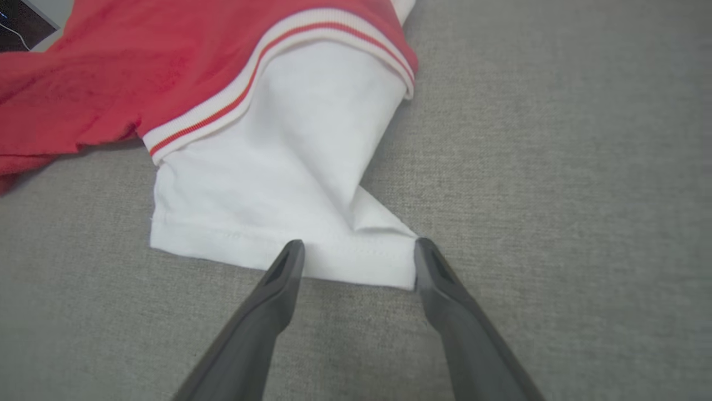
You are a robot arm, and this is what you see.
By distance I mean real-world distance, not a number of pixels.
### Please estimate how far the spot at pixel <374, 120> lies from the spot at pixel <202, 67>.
Around 111 mm

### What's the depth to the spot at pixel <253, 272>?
Around 119 mm

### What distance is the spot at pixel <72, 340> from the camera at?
Around 139 mm

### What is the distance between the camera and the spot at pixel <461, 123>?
Around 115 mm

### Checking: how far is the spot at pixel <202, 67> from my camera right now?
Around 147 mm

